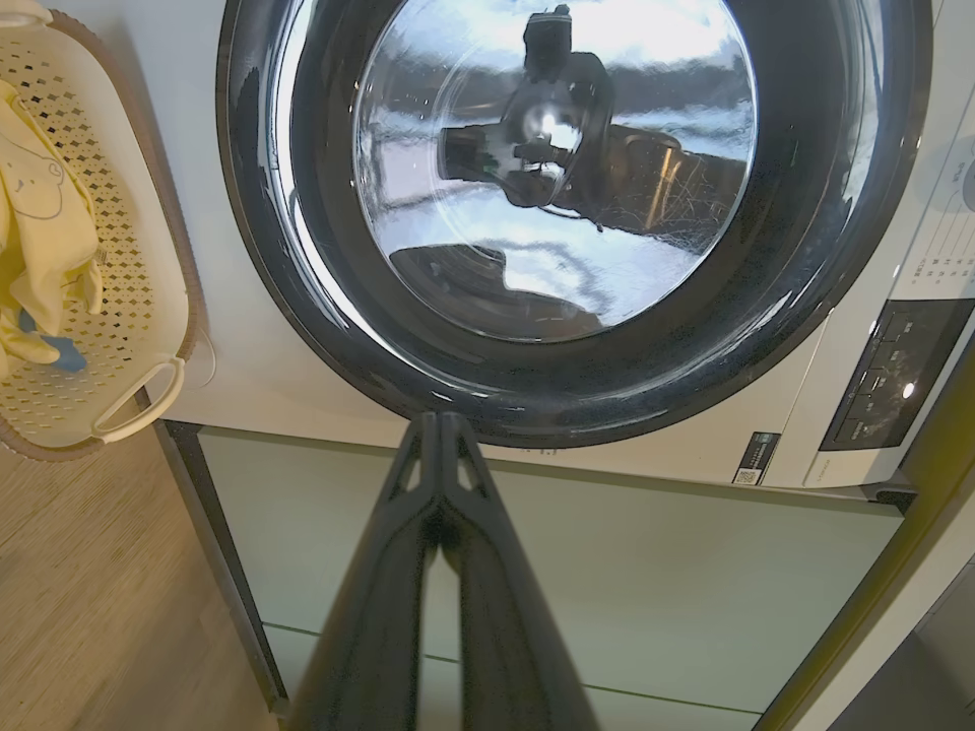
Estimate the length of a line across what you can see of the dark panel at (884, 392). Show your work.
Physical size ≈ 14.1 cm
Endpoints: (854, 450), (933, 300)
Size in pixels = √((933 - 854)² + (450 - 300)²) = 170 px
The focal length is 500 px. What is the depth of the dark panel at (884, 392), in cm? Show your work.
Depth = focal length · physical size / size in pixels = 500 · 14.1 / 170 = 41.5 cm
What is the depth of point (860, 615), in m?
0.502
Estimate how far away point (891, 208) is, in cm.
30.2
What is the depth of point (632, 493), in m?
0.498
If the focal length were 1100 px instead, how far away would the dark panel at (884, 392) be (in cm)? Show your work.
Depth = focal length · physical size / size in pixels = 1100 · 14.1 / 170 = 91.2 cm
